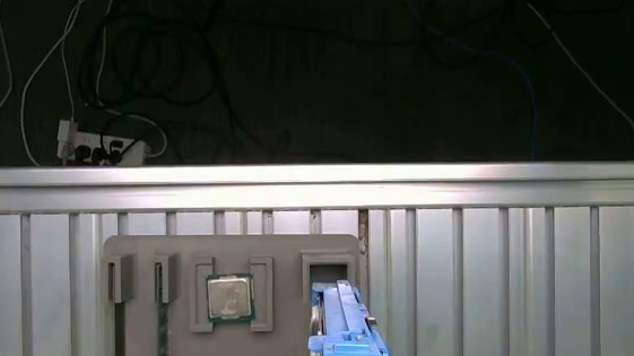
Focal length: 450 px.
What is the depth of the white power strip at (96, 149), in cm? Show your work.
Physical span ≈ 22.3 cm
Edges: (57, 139), (143, 163)
Span in pixels = √((143 − 57)² + (163 − 139)²) = 89 px
Distance from the camera = focal length × physical span / span in pixels = 450 × 22.3 / 89 = 112.8 cm
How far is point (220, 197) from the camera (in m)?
0.367
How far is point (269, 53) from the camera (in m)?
1.193
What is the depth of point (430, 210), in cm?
37.3
